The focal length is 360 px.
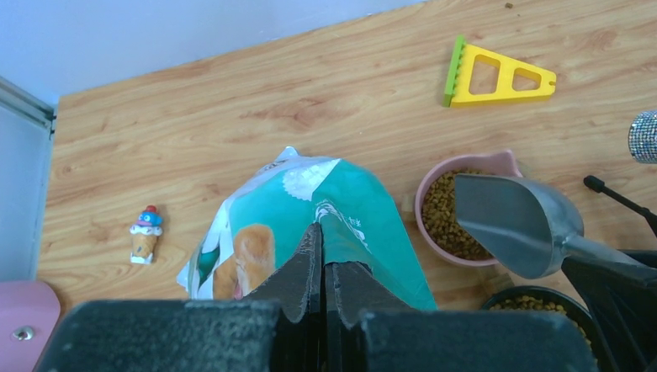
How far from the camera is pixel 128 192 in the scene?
1.798 ft

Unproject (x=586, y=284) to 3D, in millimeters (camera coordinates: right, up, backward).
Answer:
(156, -59, -217)

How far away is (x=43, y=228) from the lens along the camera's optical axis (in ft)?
1.818

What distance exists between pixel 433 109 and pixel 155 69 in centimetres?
46.5

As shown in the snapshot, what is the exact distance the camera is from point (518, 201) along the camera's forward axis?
0.963 feet

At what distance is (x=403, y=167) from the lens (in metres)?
0.484

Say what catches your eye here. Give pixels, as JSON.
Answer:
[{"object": "bag", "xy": [352, 215]}]

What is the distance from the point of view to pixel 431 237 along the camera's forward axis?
41.3 centimetres

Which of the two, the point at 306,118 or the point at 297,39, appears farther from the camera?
the point at 297,39

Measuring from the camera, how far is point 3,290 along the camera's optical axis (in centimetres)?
46.0

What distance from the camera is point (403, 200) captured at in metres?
0.467

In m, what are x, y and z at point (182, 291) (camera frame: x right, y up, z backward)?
(-0.195, -0.141, -0.479)

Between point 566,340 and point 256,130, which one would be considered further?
point 256,130

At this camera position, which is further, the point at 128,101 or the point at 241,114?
the point at 128,101

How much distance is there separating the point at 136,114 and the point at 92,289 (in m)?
0.282

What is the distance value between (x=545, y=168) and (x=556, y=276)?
13.1 cm

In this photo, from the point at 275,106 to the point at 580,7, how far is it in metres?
0.459

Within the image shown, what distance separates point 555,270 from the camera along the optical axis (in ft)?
0.876
